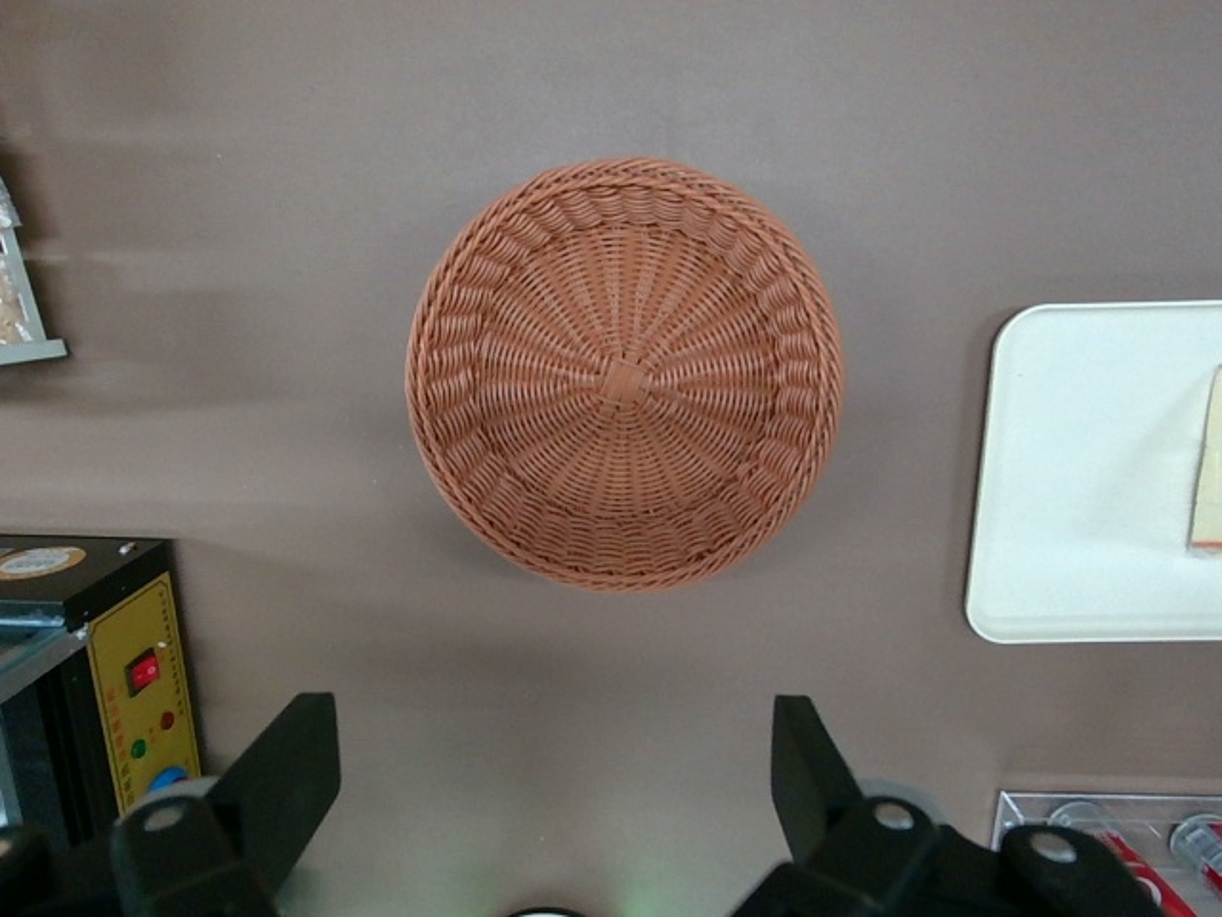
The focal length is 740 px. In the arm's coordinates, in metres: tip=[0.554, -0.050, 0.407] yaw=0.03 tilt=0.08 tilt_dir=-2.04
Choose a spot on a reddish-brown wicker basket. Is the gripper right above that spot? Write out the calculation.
Reddish-brown wicker basket: at (625, 373)
Where the gripper would land: (617, 412)
Gap right in the image ~ 0.006 m
Gap up in the image ~ 0.029 m
Image right, in the arm's axes = (cos(yaw), sin(yaw)) = (cos(0.03), sin(0.03)) = (1.000, 0.030)
Image up, in the arm's axes = (-sin(yaw), cos(yaw)) = (-0.030, 1.000)
Move = gap right * image right + gap up * image up = 0.006 * (1.000, 0.030) + 0.029 * (-0.030, 1.000) = (0.005, 0.029) m
Target = tip + move = (0.554, -0.050) + (0.005, 0.029) = (0.559, -0.021) m
Length of the move = sqrt(0.005**2 + 0.029**2) = 0.029 m
Lined up (within 0.02 m)? 0.029 >= 0.02, so no
